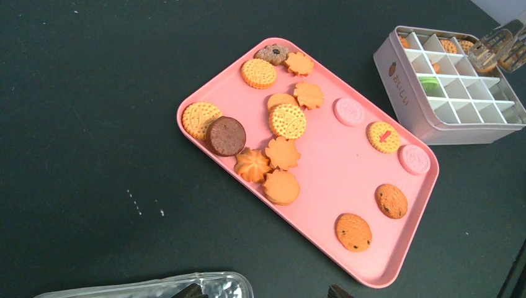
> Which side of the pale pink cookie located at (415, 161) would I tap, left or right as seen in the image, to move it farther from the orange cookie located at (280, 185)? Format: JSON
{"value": "left"}
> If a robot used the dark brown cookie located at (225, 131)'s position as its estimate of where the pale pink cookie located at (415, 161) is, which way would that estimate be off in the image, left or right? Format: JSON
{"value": "left"}
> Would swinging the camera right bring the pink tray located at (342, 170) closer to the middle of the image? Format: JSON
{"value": "yes"}
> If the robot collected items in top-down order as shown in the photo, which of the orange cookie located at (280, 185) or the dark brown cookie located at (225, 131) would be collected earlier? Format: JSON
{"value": "the dark brown cookie"}
